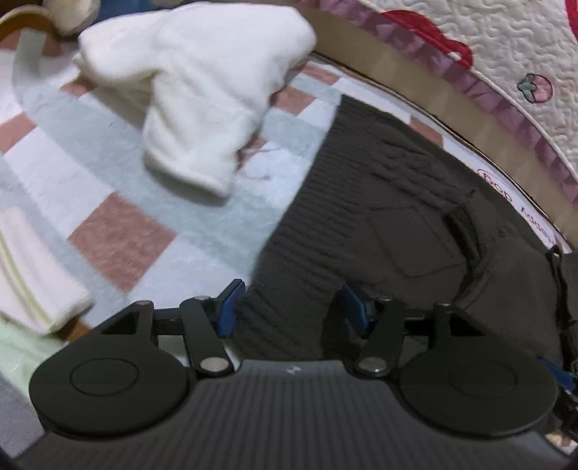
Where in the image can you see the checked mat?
(119, 203)

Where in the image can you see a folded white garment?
[202, 94]

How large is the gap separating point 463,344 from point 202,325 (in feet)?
0.266

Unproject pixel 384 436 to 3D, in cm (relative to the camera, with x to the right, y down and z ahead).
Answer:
(1.7, 3.9, 3.7)

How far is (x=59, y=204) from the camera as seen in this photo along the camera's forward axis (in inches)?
6.21

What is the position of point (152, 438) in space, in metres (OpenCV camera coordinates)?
(-0.027, 0.041, 0.035)

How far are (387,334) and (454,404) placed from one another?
0.119ft

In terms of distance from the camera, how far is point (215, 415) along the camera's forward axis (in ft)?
0.142

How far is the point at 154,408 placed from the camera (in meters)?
0.042

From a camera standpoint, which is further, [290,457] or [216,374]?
[216,374]

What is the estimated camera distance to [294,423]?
0.138 feet

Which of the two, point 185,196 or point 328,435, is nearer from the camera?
point 328,435

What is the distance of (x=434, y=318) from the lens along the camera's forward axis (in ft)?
0.282

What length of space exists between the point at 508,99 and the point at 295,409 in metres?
0.553

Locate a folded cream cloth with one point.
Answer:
[33,271]

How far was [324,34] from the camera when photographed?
1.293 feet

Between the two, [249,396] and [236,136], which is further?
[236,136]

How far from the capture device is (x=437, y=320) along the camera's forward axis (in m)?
0.083

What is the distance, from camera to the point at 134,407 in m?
0.040
